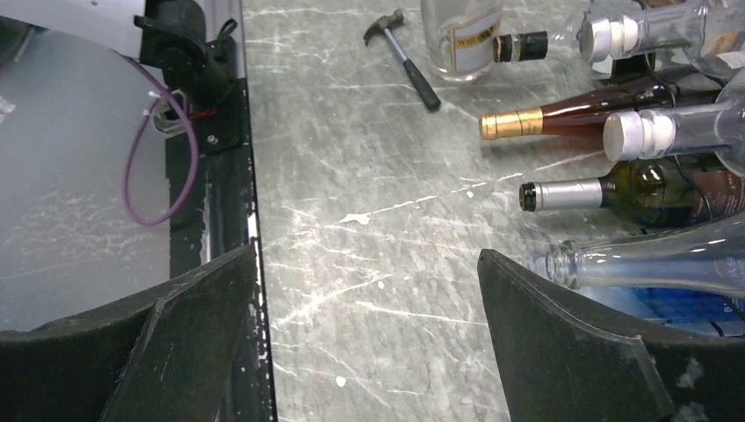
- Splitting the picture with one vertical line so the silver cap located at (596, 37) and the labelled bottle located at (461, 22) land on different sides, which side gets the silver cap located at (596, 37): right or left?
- Right.
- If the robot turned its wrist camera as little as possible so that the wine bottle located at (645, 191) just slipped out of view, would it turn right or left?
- Left.
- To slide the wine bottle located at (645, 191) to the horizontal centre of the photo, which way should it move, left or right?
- Left.
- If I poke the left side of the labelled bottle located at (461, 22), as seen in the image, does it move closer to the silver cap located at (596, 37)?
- Yes.
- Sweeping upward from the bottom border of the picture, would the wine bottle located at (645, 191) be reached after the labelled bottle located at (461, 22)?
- No.
